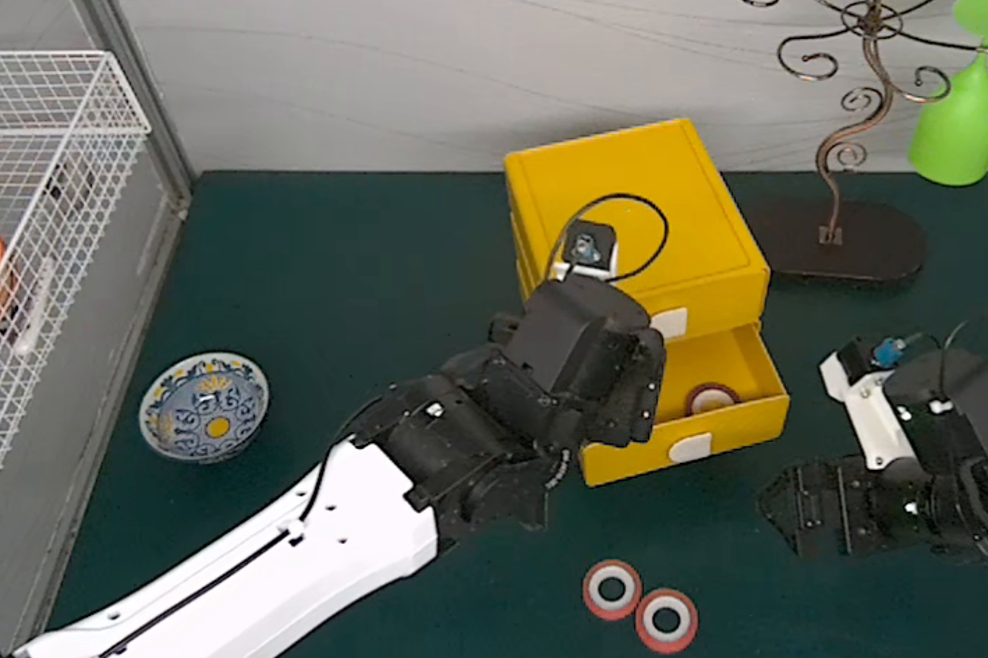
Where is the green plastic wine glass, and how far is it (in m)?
(953, 135), 0.975 m
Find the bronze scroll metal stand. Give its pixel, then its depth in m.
(825, 236), 1.154 m
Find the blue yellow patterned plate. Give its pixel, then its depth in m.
(204, 409), 1.016 m
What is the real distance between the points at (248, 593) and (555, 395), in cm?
18.0
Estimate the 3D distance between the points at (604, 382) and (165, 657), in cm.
25.4
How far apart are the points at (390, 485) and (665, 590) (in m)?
0.46
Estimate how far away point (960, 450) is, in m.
0.60
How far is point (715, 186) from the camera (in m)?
0.93
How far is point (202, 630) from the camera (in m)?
0.45
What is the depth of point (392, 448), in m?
0.53
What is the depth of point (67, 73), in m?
0.78
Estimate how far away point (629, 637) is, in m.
0.89
